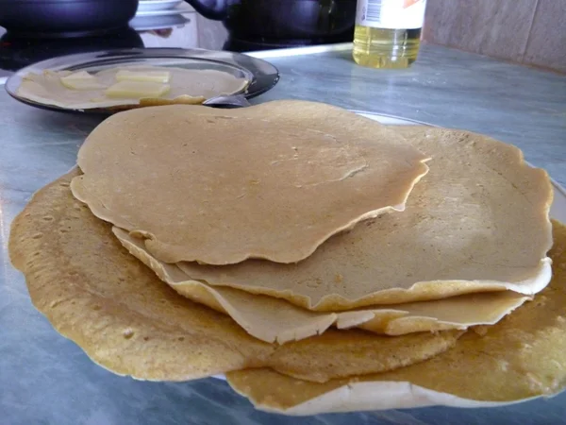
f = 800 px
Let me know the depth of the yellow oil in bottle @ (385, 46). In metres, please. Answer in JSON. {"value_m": 0.91}
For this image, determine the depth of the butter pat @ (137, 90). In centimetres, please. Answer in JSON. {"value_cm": 65}
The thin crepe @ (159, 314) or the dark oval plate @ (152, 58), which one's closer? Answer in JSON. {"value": "thin crepe"}
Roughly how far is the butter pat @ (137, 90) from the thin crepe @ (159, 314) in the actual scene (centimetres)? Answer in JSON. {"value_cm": 28}
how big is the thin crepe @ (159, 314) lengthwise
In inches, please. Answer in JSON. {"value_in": 9}
